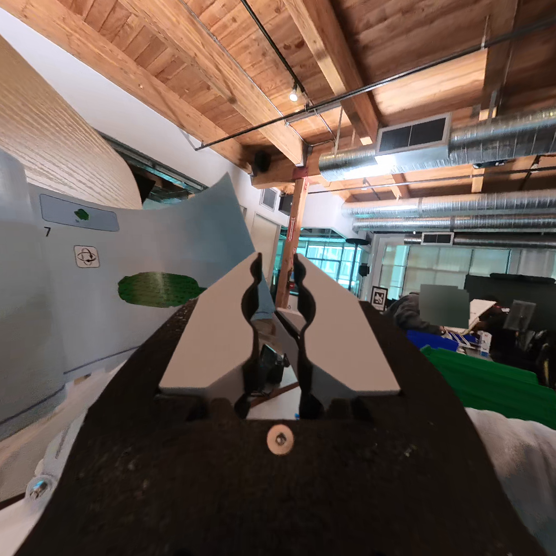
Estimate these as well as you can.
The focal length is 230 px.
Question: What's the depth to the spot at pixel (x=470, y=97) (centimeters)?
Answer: That's 269.4 cm.

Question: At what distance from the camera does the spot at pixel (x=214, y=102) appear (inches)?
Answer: The camera is 138.4 in from the spot at pixel (x=214, y=102).

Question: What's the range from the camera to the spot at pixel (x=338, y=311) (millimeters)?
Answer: About 89 mm.

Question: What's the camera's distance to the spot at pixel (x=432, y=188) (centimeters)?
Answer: Somewhere near 490.9 cm.

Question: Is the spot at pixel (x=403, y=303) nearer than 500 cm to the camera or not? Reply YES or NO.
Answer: YES

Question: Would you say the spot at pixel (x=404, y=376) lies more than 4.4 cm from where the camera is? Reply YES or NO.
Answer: YES

